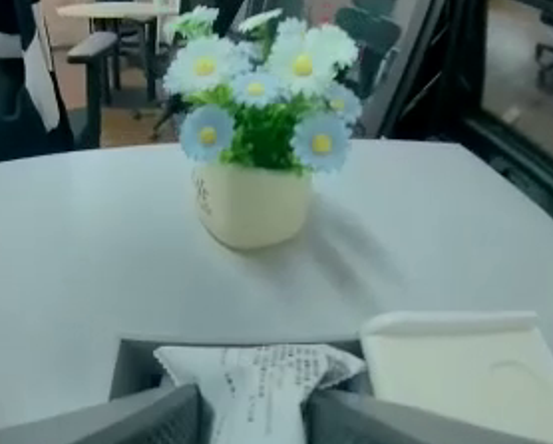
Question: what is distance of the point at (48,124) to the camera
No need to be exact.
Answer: 40 centimeters

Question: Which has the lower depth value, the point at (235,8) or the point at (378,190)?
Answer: the point at (378,190)

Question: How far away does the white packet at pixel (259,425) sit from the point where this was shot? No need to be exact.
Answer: 10 centimeters

